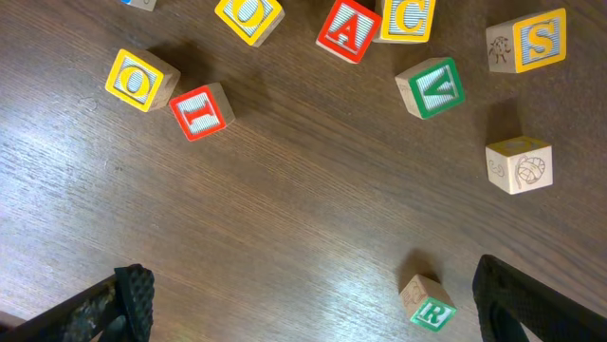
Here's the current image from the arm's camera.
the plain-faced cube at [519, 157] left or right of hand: right
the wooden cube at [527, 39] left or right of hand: right
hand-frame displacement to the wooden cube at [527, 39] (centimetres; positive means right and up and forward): (13.8, 6.2, 13.3)
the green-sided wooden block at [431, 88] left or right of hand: right
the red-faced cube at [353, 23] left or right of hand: right
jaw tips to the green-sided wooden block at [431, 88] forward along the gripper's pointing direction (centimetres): 13.1
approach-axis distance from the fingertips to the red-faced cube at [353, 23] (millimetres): 136
